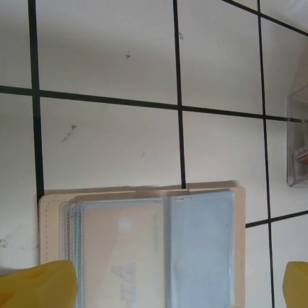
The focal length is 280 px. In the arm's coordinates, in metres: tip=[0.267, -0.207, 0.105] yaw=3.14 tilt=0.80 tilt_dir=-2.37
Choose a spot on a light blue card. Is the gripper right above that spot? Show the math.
Light blue card: at (198, 255)
Where the gripper would land: (89, 237)
Error right in the picture ≈ 0.080 m
Error up in the picture ≈ -0.021 m
Picture right, in the arm's axes = (cos(yaw), sin(yaw)) = (cos(3.14), sin(3.14)) = (-1.000, 0.002)
Picture up, in the arm's axes = (-sin(yaw), cos(yaw)) = (-0.002, -1.000)
Move = error right × picture right + error up × picture up = 0.080 × (-1.000, 0.002) + (-0.021) × (-0.002, -1.000) = (-0.080, 0.021) m
New position = tip + move = (0.267, -0.207) + (-0.080, 0.021) = (0.187, -0.186) m
Distance to move = √((-0.080)² + 0.021²) = 0.083 m
Lined up (within 0.02 m)? 0.083 ≥ 0.02, so no
